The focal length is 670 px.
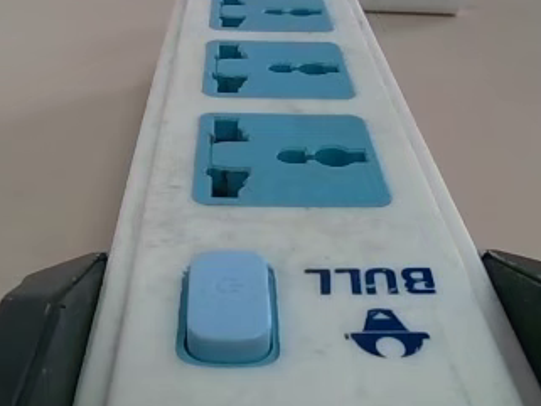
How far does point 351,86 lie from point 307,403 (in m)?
0.091

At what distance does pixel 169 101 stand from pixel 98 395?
0.260 feet

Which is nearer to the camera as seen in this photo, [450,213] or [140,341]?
[140,341]

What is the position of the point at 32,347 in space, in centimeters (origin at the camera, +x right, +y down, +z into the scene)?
(-2.5, 1.5, 6.9)

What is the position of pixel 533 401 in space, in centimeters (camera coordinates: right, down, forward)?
(3.0, 2.3, 7.7)

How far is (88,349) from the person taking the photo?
8.2cm

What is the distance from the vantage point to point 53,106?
195 millimetres

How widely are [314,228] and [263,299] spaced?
0.069 feet

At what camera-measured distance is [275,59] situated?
161 mm

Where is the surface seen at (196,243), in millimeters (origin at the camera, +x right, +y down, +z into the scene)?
(-11, 6, 99)

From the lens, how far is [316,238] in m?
0.101

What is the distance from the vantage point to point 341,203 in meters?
0.110

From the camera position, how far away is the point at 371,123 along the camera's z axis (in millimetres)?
136

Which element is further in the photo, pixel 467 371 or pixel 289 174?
pixel 289 174

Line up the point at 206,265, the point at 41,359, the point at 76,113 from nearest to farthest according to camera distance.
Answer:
the point at 41,359, the point at 206,265, the point at 76,113

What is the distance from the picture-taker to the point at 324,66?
16.1 cm

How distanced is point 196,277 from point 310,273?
1.7 centimetres

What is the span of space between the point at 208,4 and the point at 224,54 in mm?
33

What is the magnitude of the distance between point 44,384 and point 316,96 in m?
0.094

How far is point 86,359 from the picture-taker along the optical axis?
8.1cm

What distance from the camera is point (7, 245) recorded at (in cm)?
14.1

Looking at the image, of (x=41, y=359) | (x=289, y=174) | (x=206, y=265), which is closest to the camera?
(x=41, y=359)

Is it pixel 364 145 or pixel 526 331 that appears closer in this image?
pixel 526 331
